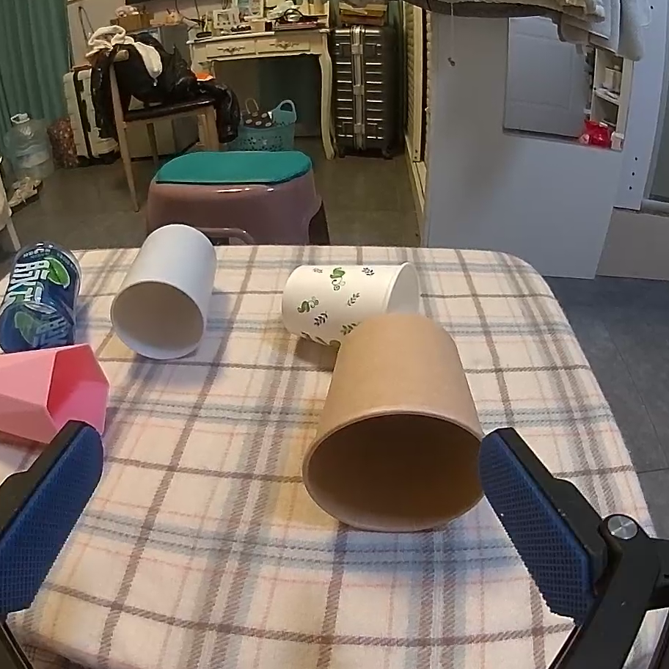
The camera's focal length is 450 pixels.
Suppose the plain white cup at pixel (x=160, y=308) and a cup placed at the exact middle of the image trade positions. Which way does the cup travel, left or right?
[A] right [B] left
[B]
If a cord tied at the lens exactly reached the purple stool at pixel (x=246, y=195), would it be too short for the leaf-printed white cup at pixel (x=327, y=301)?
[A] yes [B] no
[B]
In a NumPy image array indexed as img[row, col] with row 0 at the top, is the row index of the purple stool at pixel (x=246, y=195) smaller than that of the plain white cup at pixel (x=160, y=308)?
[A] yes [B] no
[A]
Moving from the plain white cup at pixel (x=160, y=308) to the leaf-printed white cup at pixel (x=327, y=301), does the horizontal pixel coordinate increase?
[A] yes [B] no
[A]
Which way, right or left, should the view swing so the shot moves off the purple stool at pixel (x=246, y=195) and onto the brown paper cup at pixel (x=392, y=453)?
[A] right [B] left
[A]
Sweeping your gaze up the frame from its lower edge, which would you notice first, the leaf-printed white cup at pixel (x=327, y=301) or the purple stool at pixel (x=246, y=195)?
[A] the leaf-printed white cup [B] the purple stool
[A]
